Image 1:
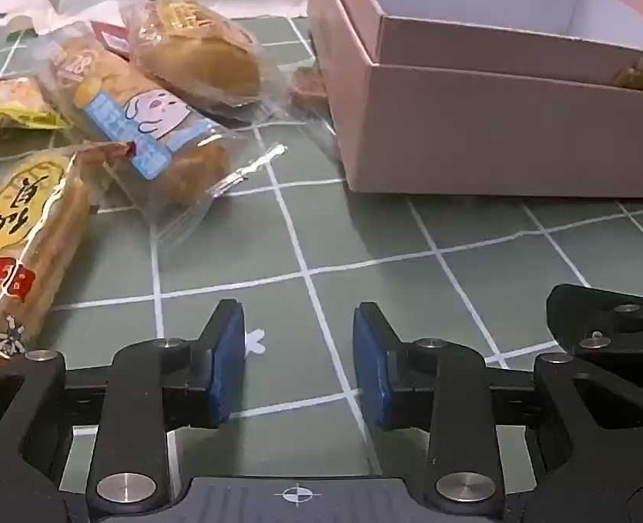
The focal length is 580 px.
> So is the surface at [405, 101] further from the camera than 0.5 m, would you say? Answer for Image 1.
No.
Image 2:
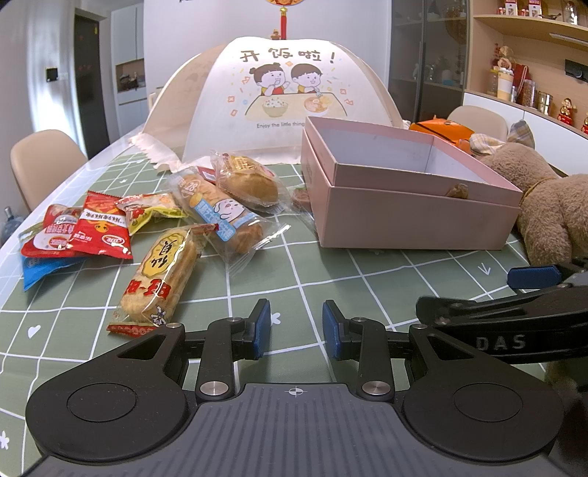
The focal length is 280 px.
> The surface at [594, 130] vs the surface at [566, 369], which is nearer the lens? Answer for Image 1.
The surface at [566, 369].
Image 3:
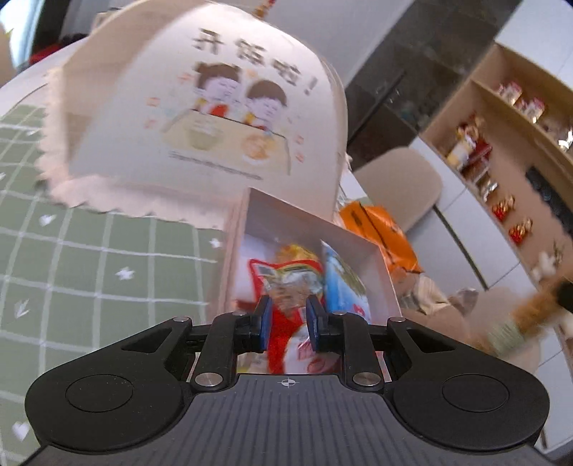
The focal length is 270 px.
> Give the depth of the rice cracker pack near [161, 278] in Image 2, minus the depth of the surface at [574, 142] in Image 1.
-0.054 m.
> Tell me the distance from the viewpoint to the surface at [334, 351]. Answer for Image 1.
0.174 m.
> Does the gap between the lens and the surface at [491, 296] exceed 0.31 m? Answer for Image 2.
No.
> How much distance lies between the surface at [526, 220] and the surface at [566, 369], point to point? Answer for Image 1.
0.146 m.
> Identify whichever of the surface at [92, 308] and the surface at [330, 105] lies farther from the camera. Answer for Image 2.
The surface at [330, 105].
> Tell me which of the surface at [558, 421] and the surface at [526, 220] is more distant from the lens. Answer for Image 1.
The surface at [526, 220].
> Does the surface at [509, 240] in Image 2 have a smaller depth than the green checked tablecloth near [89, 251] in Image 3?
No.
